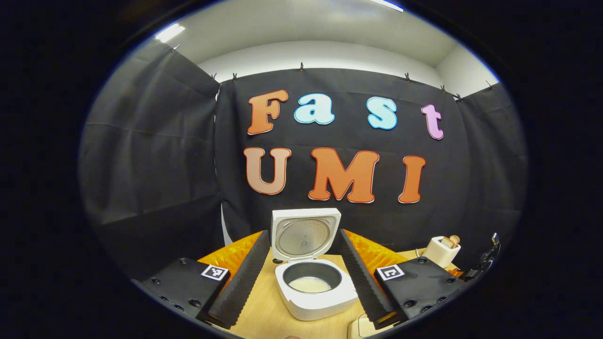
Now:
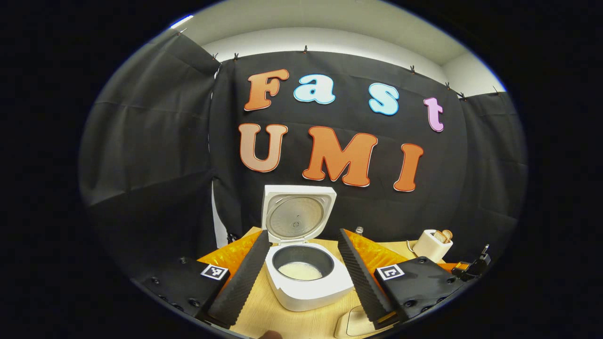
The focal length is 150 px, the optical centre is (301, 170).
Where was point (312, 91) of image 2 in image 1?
[311, 112]
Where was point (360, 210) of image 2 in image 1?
[366, 225]
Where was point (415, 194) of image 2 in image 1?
[420, 204]
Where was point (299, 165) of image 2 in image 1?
[304, 186]
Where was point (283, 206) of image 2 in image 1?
[291, 228]
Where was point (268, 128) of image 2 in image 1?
[272, 151]
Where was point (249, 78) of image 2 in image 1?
[250, 100]
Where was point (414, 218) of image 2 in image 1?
[421, 228]
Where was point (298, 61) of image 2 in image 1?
[296, 80]
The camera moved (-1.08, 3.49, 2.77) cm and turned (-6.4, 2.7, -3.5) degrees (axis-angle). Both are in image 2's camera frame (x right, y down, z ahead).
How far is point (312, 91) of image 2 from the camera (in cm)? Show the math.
Match in image 1: (311, 112)
Lens distortion: too large to triangulate
Estimated depth ~ 69.7 cm
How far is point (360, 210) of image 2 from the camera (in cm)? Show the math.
Match in image 1: (366, 225)
Lens distortion: too large to triangulate
Estimated depth ~ 73.9 cm
